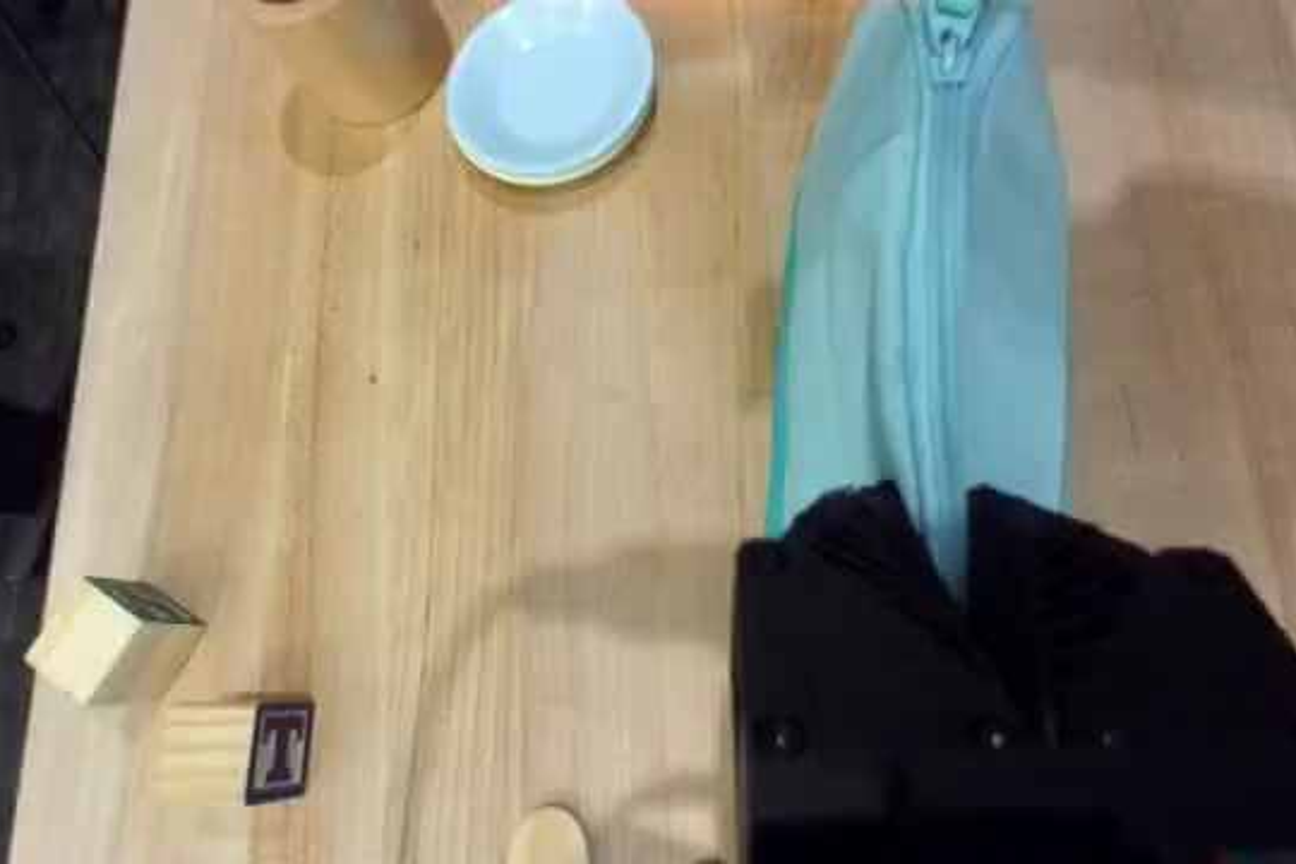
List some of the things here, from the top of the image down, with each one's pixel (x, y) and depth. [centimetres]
1. wooden cup: [370, 61]; 31.6 cm
2. small white plate: [541, 92]; 32.6 cm
3. wooden alphabet block: [123, 642]; 27.1 cm
4. wooden alphabet block: [253, 752]; 25.7 cm

